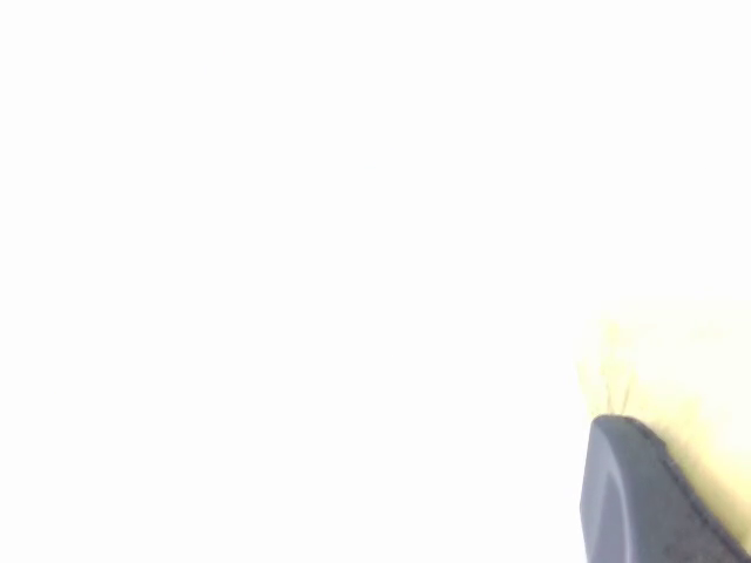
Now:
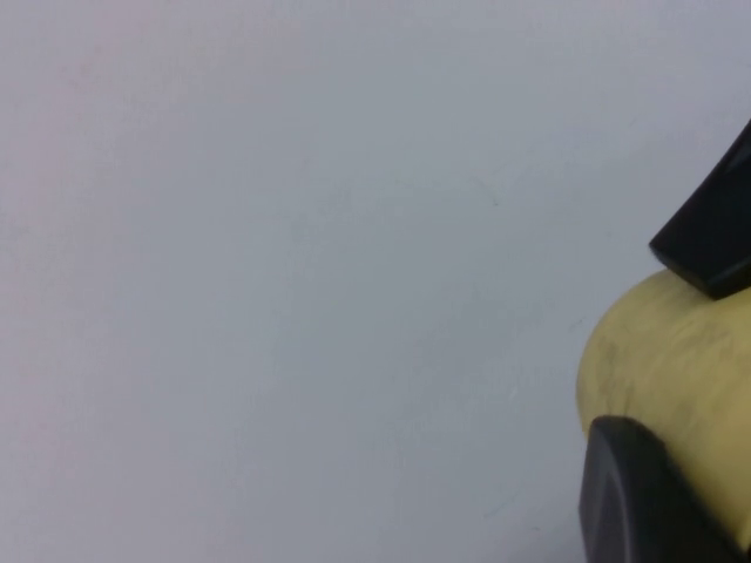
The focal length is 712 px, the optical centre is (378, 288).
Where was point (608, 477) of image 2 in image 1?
on the gripper
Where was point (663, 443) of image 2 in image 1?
on the gripper
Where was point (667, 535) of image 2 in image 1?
on the gripper
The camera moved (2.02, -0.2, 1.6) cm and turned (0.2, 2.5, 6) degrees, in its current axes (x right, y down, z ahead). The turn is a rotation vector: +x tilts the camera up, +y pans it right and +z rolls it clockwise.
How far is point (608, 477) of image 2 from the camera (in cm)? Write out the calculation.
In image 1: it moves with the camera, so can't triangulate
Depth ≈ 10.3 cm
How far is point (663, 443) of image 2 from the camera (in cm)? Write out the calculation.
In image 1: it moves with the camera, so can't triangulate
Depth ≈ 10.3 cm
